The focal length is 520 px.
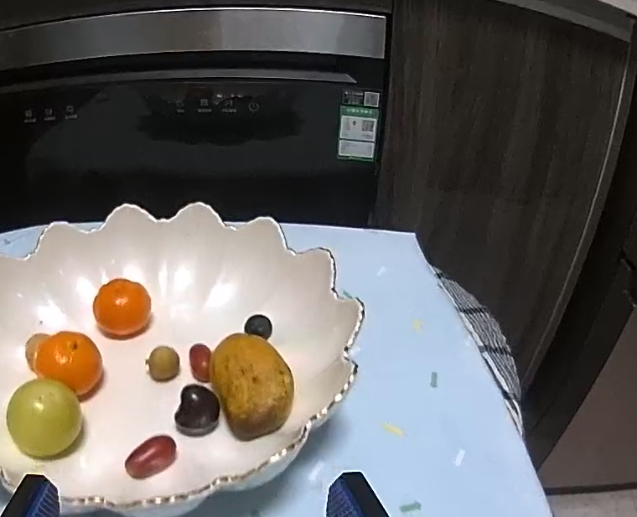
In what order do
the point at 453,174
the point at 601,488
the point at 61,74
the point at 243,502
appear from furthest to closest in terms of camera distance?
the point at 601,488 → the point at 453,174 → the point at 61,74 → the point at 243,502

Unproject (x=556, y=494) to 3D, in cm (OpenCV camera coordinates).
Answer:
(47.1, 40.5, 82.4)

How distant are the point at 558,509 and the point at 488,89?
722 mm

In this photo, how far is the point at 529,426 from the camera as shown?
0.825 meters

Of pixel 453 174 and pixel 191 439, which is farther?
pixel 453 174

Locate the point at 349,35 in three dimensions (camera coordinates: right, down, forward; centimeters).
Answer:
(4.4, -24.0, 52.2)

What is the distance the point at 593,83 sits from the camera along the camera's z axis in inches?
21.86

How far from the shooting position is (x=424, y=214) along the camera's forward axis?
0.650m

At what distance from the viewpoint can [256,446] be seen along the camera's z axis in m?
0.286

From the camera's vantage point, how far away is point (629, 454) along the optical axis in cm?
76.4

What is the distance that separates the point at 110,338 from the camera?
0.364m

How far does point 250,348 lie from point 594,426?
2.164ft

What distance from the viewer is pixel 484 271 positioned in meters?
0.699

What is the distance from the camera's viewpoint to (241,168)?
0.604 metres

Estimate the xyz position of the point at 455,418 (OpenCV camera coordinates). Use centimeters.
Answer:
(9.8, 10.5, 33.6)

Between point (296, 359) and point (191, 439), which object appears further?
point (296, 359)

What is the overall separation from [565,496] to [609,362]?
0.359 m

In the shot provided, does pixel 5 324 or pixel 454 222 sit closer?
pixel 5 324

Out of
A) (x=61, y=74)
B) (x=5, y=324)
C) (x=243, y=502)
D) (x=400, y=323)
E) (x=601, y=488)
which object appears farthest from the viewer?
(x=601, y=488)

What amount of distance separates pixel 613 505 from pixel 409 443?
0.811m

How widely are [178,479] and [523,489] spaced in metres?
0.215

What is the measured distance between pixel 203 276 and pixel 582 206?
52.6 centimetres

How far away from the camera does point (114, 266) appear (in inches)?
15.83
